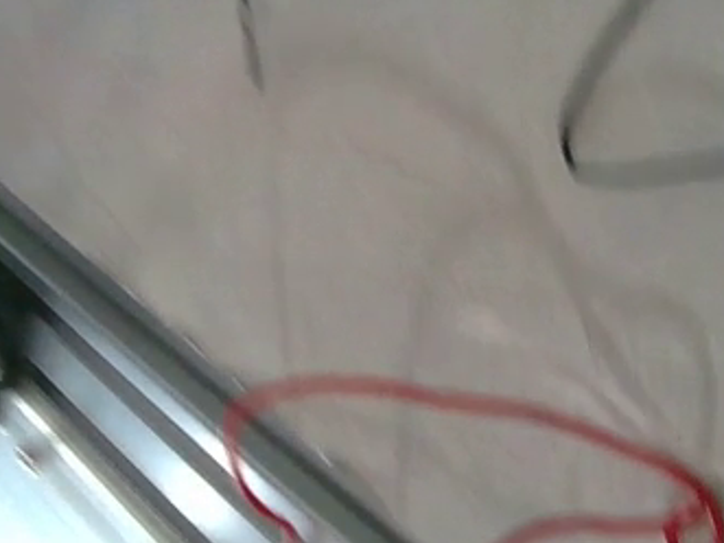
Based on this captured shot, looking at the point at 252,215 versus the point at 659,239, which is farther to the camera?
the point at 252,215

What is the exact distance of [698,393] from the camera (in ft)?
0.621

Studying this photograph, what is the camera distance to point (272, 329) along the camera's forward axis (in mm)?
276

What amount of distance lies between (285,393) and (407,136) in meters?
0.092

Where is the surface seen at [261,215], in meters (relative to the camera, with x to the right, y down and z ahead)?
(-0.032, -0.018, 0.276)

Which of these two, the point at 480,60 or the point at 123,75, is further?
the point at 123,75

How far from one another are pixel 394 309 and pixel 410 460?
0.141ft

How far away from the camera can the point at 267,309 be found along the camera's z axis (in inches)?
10.87

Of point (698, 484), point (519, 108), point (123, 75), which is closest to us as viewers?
point (698, 484)

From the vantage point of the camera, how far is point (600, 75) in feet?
0.656

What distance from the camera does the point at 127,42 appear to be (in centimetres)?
31.6

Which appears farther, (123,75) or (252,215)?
(123,75)

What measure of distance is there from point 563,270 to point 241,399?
12.6 centimetres

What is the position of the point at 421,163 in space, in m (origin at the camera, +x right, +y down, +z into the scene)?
(0.016, -0.029, 0.235)

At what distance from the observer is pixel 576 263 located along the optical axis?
0.207 metres

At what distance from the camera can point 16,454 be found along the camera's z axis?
0.387 m

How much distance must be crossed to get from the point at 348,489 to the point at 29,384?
186 mm

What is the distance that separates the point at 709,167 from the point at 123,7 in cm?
22.1

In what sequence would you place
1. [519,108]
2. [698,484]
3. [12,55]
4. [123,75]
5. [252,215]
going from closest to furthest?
[698,484], [519,108], [252,215], [123,75], [12,55]

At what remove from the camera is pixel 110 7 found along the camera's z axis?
0.322 m

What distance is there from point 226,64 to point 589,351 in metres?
0.152

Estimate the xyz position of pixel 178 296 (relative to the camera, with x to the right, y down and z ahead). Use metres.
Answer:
(-0.065, 0.009, 0.306)

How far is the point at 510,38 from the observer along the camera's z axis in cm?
21.5
